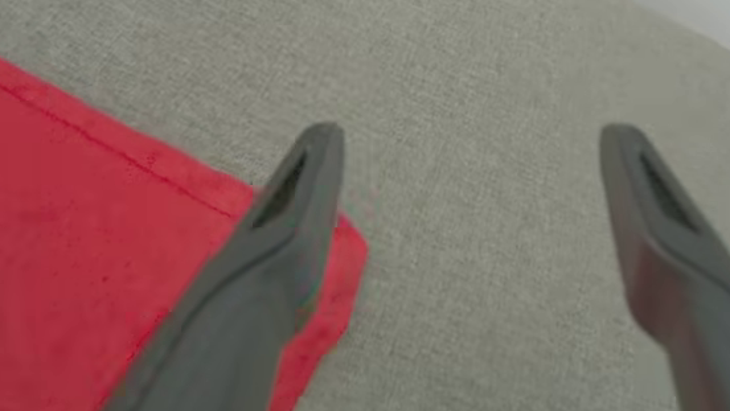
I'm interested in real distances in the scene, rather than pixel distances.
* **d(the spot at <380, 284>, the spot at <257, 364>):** 6.7 in
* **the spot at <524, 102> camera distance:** 11.7 in
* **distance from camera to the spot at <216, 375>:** 2.9 in
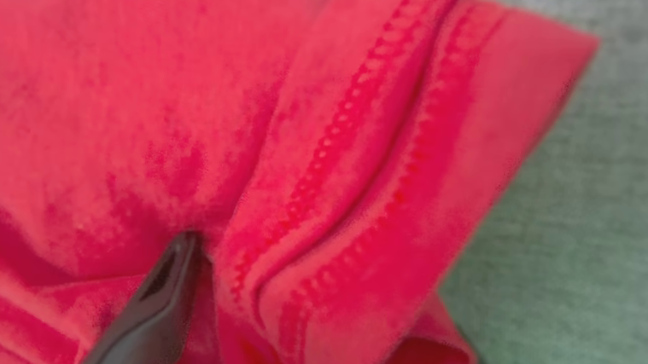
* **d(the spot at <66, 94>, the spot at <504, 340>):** 4.2 in
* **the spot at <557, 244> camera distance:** 3.1 in
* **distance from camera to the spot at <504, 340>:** 3.3 in
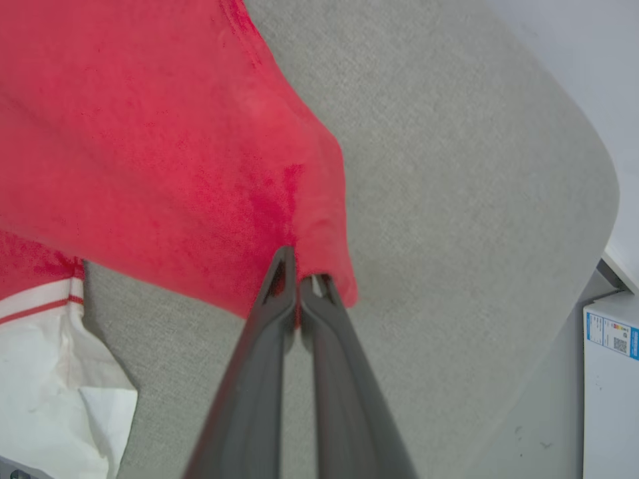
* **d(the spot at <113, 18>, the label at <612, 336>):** 40.2 in
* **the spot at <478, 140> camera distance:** 10.5 in
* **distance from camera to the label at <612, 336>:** 29.7 in
